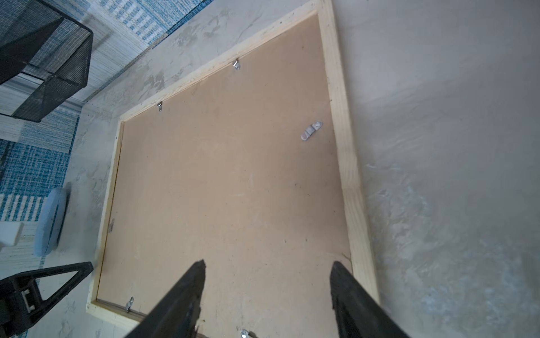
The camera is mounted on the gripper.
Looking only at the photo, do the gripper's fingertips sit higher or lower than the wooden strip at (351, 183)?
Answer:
The gripper's fingertips are lower in the photo.
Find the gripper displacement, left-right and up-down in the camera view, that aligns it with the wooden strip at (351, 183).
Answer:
Move 3.0 inches to the right and 0.1 inches up to align with the wooden strip at (351, 183).
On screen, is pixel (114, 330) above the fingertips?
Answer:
No.
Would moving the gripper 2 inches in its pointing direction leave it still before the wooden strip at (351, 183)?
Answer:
yes
